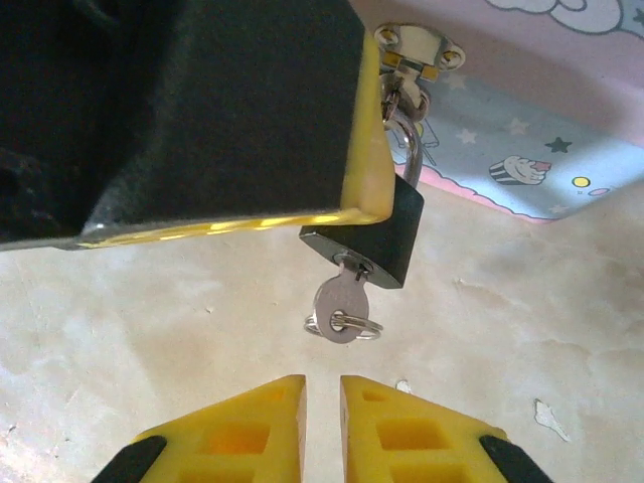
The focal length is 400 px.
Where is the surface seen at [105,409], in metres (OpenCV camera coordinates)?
(-0.068, 0.051, 0.123)

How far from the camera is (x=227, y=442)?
0.237ft

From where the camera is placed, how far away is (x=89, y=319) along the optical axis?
0.425 feet

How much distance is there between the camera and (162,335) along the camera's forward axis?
13.1 centimetres

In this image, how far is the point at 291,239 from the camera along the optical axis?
14.5 centimetres

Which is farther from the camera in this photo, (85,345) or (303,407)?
(85,345)

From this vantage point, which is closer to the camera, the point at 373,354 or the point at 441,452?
the point at 441,452

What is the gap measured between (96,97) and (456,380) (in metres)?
0.136

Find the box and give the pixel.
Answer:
(524, 150)

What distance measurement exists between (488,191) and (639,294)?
0.077m

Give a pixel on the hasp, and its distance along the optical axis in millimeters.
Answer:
[419, 50], 95 millimeters

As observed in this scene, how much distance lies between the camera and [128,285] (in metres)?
0.134

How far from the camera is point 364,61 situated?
6.7cm

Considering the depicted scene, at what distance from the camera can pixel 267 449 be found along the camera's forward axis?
2.41 inches

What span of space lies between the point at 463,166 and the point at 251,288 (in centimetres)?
8.5

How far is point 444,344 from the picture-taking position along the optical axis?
0.467ft

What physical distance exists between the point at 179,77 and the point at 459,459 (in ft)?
0.212

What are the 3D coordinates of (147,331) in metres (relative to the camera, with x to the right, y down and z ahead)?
(-0.058, 0.029, 0.131)
